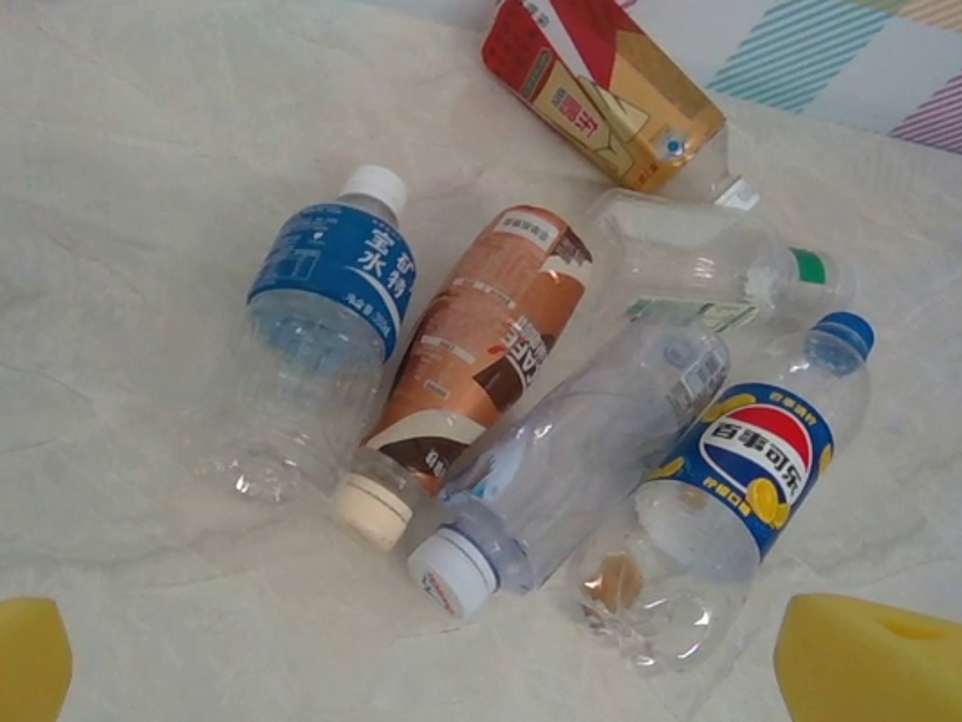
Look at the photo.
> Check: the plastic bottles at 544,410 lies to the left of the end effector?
no
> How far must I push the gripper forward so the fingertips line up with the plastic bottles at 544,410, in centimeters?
19.6 cm
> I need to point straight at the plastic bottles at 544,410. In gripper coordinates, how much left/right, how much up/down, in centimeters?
right 5.4 cm; down 7.7 cm
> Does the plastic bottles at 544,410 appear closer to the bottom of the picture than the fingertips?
no
